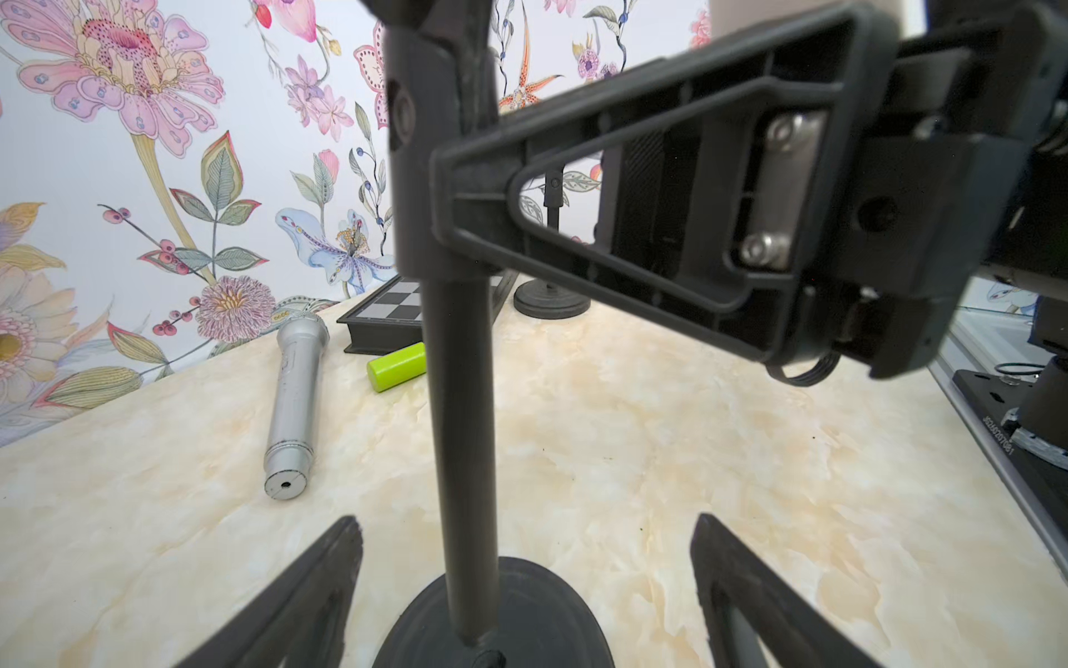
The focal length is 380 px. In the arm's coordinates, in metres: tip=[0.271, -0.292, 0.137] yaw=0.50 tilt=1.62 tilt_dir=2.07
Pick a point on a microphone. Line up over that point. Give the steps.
Microphone: at (292, 398)
Spot straight below the gripper: (529, 537)
Gap right in the picture ≈ -0.201 m
Gap up in the picture ≈ 0.196 m
Picture right, in the arm's axes = (cos(yaw), sin(yaw)) = (cos(0.50), sin(0.50)) = (0.878, 0.479)
Picture up, in the arm's axes = (-sin(yaw), cos(yaw)) = (-0.479, 0.878)
Move = gap right · picture right + gap up · picture up = -0.201 · (0.878, 0.479) + 0.196 · (-0.479, 0.878) = (-0.270, 0.076) m
Goal = tip + move = (0.271, -0.292) + (-0.270, 0.076) = (0.001, -0.216) m
Length of the move = √((-0.270)² + 0.076²) = 0.280 m
Lined up to begin with (within 0.02 m)? 0.280 ≥ 0.02, so no
